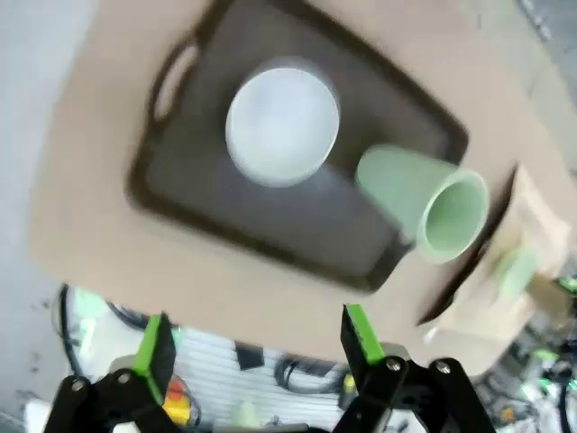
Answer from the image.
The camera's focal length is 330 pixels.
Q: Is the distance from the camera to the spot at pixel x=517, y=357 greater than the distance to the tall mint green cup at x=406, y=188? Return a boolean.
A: true
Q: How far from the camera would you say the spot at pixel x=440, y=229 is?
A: Seen from the camera, the spot at pixel x=440, y=229 lies at a depth of 335 mm.
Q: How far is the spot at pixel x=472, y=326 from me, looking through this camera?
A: In camera coordinates, the spot at pixel x=472, y=326 has a depth of 628 mm.
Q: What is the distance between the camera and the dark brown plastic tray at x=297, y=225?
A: The dark brown plastic tray at x=297, y=225 is at a depth of 433 mm.
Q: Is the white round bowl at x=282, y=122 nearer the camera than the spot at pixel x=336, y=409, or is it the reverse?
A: In the comparison between the white round bowl at x=282, y=122 and the spot at pixel x=336, y=409, the closer to the camera is the white round bowl at x=282, y=122.
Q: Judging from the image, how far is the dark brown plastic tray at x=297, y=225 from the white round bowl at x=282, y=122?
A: The segment joining the dark brown plastic tray at x=297, y=225 and the white round bowl at x=282, y=122 has a length of 139 mm.
